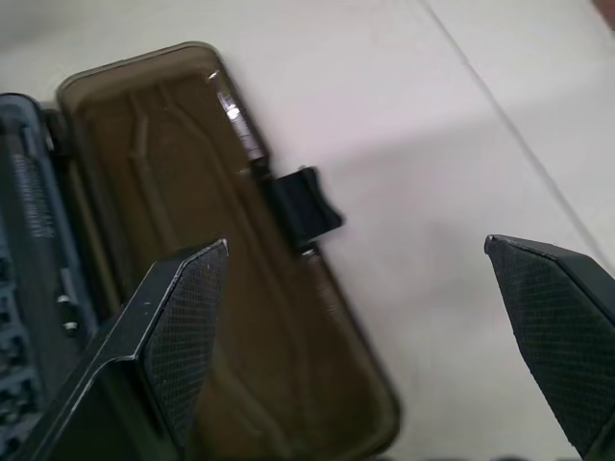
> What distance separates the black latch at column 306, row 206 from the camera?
167 millimeters, roughly.
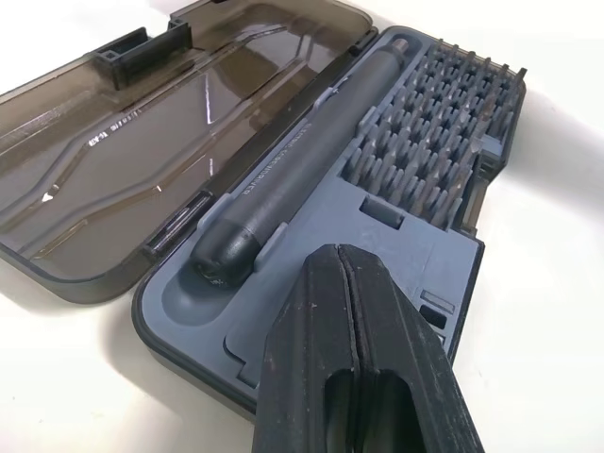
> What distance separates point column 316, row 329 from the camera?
61 millimeters, roughly.
